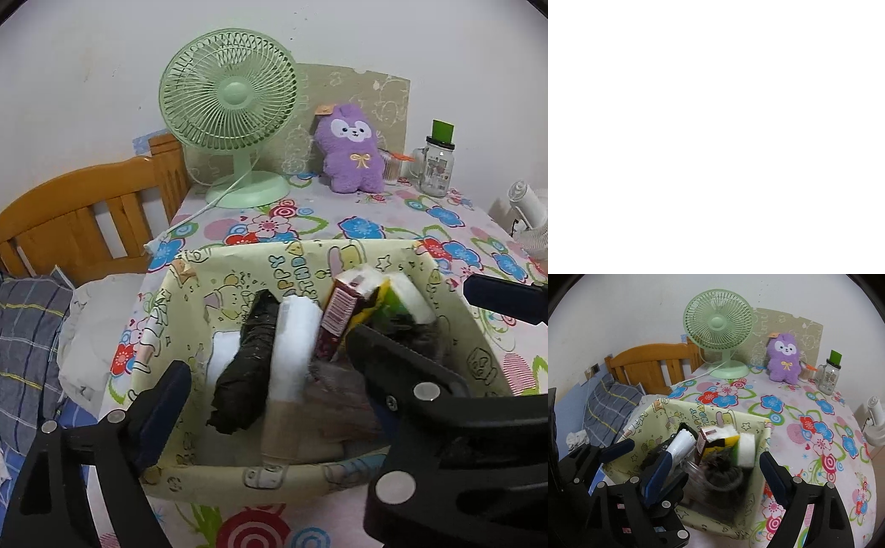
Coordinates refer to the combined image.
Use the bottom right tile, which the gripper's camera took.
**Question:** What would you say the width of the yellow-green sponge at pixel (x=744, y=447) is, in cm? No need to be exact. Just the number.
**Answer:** 3

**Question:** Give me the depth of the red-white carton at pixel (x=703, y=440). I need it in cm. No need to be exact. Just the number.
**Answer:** 16

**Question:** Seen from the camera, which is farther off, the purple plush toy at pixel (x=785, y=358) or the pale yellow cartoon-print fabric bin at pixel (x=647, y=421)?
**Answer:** purple plush toy

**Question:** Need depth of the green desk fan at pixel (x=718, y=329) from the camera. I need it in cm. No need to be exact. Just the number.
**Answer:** 31

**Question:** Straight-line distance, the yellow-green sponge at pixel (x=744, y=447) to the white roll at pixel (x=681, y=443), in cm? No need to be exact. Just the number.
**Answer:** 8

